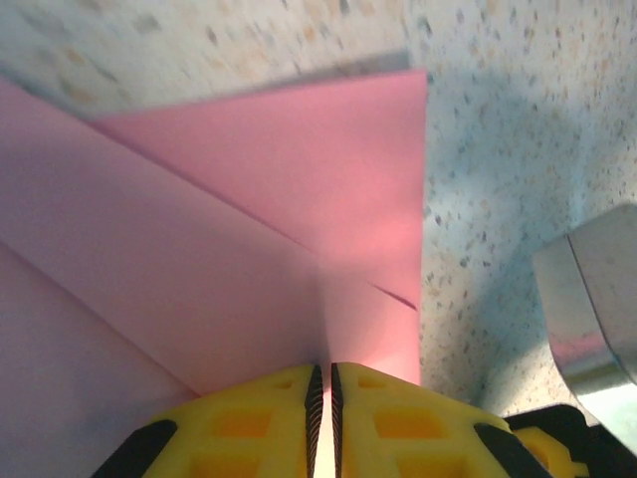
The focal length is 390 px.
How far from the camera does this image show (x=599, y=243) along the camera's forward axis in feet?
0.255

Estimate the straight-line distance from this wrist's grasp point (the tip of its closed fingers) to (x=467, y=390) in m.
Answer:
0.074

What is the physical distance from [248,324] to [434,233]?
0.055 metres

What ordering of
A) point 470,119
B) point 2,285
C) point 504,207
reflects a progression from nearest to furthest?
point 2,285
point 470,119
point 504,207

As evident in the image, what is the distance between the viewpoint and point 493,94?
0.330 ft

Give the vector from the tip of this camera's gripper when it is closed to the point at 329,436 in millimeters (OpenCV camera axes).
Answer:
(2, 18, 9)

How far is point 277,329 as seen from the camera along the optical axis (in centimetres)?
8.2

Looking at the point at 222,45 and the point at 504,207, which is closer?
the point at 222,45

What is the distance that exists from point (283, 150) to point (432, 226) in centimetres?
5.0

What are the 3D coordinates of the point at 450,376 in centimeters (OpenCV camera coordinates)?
(4.5, 4.7, 13.1)

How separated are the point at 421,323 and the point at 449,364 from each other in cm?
2.7

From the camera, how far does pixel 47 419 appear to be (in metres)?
0.062

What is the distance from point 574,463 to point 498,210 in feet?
0.239

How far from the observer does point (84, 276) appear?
58mm

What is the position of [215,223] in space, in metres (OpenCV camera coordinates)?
(-0.018, -0.003, 0.068)

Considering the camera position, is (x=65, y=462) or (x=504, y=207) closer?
(x=65, y=462)

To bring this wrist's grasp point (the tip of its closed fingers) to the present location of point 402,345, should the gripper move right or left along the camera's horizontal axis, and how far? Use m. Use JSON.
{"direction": "right", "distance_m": 0.022}

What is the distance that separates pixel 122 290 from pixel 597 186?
0.171 meters

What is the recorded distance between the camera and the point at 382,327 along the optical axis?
101mm

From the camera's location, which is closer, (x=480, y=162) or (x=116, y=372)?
(x=116, y=372)

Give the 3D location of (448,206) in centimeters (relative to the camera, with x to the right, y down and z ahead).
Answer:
(3.5, -0.9, 10.4)

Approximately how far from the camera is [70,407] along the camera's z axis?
0.063 m

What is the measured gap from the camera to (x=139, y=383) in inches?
2.71

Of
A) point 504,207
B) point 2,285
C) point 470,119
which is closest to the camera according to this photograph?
point 2,285

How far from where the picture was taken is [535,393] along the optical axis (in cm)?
18.0

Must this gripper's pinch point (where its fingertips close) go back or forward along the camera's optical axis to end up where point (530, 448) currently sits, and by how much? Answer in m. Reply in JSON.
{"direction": "forward", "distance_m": 0.022}
